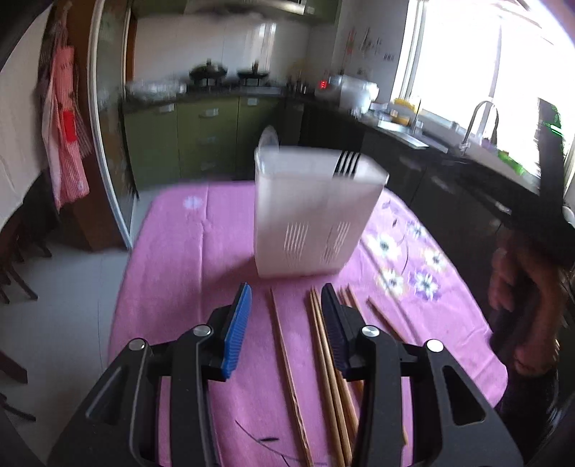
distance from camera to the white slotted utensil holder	9.2 inches
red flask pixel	not found
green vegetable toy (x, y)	not found
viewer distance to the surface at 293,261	11.2 inches
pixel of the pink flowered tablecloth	187,252
